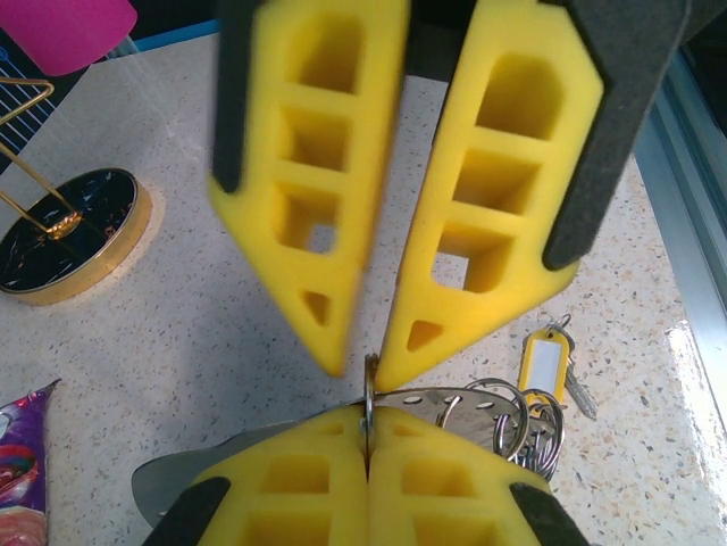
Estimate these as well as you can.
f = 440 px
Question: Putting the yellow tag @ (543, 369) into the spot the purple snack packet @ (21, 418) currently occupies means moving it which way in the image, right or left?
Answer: left

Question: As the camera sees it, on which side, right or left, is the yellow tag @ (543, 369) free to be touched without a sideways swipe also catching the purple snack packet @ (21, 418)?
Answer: right

